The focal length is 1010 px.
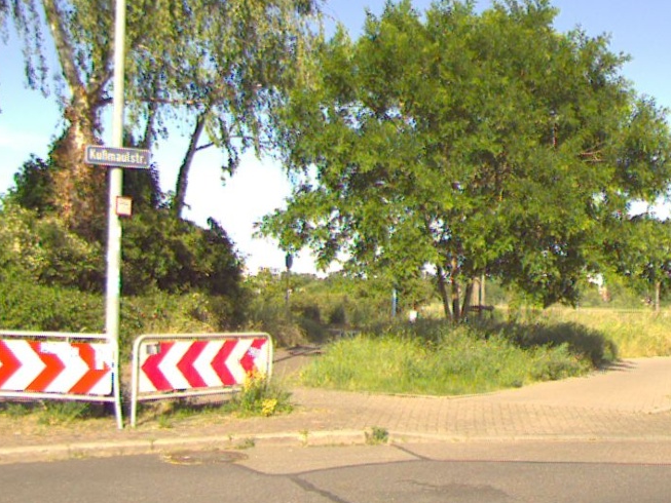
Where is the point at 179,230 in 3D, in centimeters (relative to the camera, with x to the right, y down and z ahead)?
(-337, -43, 2262)

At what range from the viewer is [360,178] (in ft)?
54.7

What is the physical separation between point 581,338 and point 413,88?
642cm

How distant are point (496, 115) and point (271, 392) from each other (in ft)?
18.2

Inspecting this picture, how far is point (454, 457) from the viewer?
8891 millimetres

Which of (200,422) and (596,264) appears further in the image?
(596,264)

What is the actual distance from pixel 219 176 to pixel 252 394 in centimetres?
756

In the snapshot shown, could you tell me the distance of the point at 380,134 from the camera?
1578 centimetres

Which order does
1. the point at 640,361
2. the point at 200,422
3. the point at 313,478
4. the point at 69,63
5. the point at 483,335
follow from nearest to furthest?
the point at 313,478 < the point at 200,422 < the point at 483,335 < the point at 69,63 < the point at 640,361

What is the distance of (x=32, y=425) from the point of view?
34.2ft

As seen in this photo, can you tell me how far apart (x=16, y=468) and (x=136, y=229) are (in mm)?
11846

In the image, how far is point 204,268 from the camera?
2424 centimetres

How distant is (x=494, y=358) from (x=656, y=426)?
17.2ft

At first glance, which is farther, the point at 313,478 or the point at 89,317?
the point at 89,317

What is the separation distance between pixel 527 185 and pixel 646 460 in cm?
711

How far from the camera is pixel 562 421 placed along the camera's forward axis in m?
11.3

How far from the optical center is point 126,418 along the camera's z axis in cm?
1057

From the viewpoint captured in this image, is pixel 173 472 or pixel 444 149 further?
pixel 444 149

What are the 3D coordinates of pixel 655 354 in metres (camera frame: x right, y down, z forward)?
(7.64, 2.35, 23.50)

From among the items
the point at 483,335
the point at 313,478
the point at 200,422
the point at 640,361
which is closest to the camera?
the point at 313,478

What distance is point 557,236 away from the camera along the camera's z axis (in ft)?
52.5

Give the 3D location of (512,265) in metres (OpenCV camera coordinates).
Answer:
(2.97, 0.22, 16.66)

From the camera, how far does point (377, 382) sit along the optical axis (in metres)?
14.4
